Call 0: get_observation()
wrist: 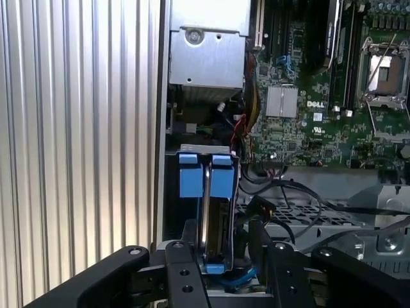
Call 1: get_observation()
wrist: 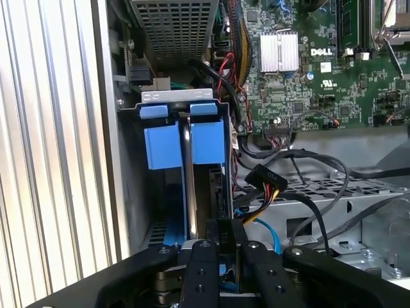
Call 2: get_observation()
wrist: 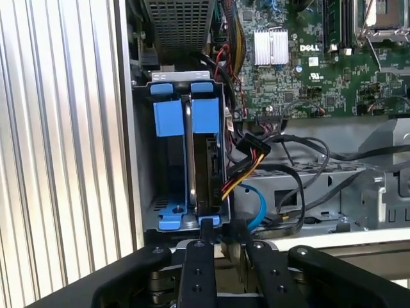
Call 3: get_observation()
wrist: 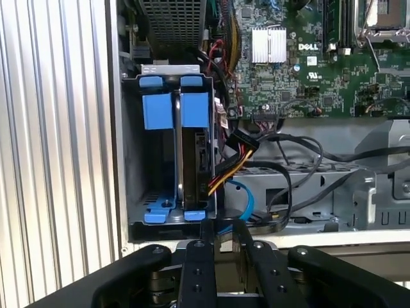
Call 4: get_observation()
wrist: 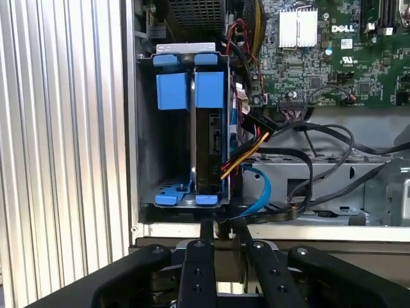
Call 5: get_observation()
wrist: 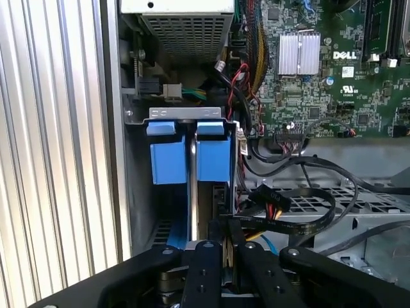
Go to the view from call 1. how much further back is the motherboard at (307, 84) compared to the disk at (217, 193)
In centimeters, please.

13.1 centimetres

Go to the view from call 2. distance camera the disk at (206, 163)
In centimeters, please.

20.5 centimetres

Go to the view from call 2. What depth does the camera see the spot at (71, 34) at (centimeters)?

33.5 centimetres

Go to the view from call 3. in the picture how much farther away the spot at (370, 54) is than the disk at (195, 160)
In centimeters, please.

13.1 centimetres

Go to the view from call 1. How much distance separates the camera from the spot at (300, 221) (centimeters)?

23.1 centimetres

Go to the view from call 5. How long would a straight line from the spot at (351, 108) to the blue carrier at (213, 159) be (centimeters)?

21.5 centimetres

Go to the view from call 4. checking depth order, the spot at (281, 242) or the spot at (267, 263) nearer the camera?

The spot at (267, 263)

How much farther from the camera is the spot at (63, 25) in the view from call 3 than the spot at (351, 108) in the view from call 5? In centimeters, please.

4.8 centimetres

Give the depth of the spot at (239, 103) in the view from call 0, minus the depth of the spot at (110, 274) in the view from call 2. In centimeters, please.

26.6 centimetres

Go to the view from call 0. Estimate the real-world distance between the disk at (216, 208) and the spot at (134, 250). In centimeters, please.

13.9 centimetres

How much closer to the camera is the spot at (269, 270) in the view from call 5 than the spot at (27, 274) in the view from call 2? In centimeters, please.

26.8 centimetres

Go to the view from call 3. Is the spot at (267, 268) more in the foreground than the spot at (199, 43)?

Yep

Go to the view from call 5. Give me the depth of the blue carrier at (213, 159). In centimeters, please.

16.2 centimetres

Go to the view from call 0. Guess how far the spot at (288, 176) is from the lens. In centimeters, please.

39.3 centimetres

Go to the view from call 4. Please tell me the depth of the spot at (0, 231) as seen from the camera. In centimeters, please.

39.6 centimetres

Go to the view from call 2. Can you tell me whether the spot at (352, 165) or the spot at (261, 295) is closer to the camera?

The spot at (261, 295)

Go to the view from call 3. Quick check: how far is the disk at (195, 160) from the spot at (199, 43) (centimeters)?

15.5 centimetres

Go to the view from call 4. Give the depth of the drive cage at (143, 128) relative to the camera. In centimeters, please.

21.1 centimetres

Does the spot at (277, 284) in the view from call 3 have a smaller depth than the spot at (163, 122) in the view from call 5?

Yep

